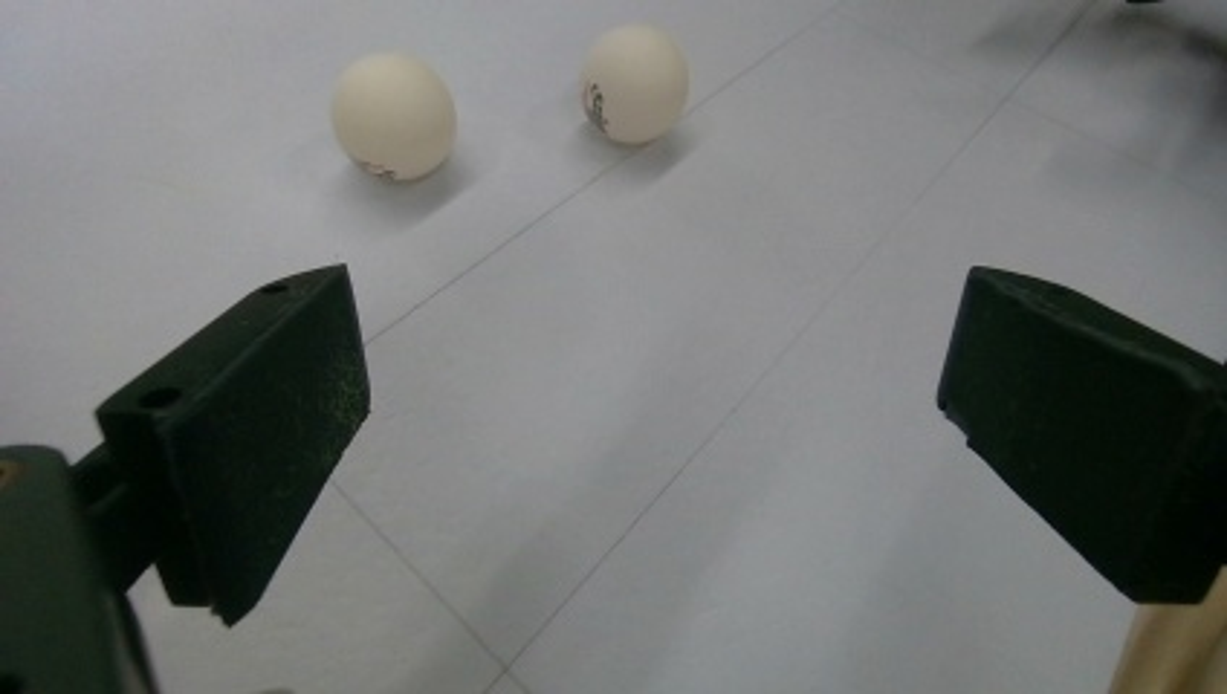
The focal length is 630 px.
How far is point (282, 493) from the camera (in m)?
0.073
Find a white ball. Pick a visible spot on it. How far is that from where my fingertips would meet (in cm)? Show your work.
Where the fingertips would meet: pixel (640, 319), depth ≈ 10.8 cm
White ball: pixel (395, 108), depth ≈ 19.4 cm
Ahead = object depth - fingertip depth = 19.4 - 10.8 = 8.6 cm
Right of the fingertips ≈ -7.2 cm
Down from the fingertips ≈ -6.9 cm
Distance = sqrt(ahead^2 + right^2 + down^2) = sqrt(8.6^2 + (-7.2)^2 + (-6.9)^2) = 13.2 cm
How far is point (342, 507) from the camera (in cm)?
15.5
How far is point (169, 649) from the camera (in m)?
0.134
